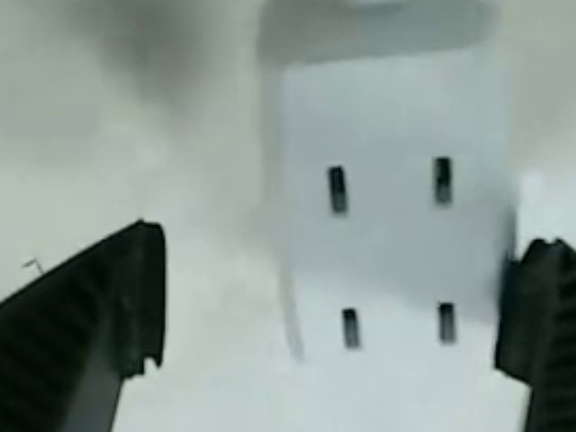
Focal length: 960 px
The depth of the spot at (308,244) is 124 millimetres.
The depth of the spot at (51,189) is 148 millimetres.
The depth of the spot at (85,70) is 136 millimetres.
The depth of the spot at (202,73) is 137 millimetres.
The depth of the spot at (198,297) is 160 millimetres.
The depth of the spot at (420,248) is 123 millimetres.
